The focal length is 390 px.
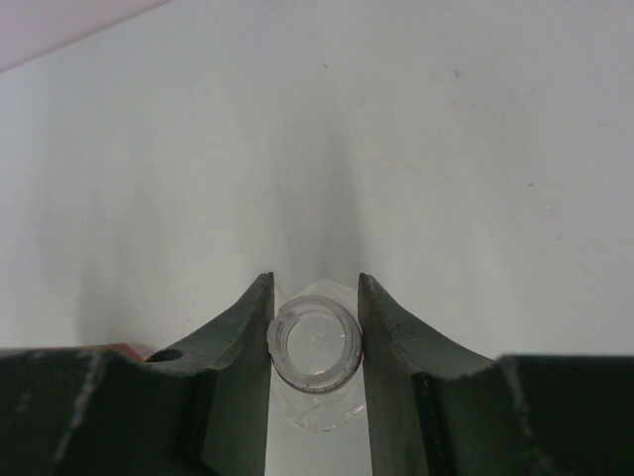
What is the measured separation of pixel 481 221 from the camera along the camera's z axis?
12.93 inches

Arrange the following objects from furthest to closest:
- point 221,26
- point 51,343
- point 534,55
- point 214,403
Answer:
point 221,26, point 51,343, point 534,55, point 214,403

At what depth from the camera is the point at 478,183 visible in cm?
33.6

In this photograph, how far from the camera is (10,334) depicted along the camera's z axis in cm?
44.0

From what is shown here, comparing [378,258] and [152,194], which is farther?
[152,194]

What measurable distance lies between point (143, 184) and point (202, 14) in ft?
0.748

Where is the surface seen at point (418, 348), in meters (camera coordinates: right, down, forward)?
(0.020, 0.022, 0.080)

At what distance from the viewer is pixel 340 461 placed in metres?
0.315

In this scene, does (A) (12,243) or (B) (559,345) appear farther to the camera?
(A) (12,243)

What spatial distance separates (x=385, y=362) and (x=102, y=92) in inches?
21.50

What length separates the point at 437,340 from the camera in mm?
86

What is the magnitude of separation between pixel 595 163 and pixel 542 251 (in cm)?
8.6

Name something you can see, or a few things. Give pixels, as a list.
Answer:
- clear bottle (315, 344)

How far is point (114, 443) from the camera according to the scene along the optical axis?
1.55 inches

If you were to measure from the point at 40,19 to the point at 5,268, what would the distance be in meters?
0.323

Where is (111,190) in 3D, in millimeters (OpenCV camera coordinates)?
(-245, -58, 449)

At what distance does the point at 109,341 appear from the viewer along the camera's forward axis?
402 millimetres

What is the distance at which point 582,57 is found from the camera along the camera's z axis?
0.338 metres
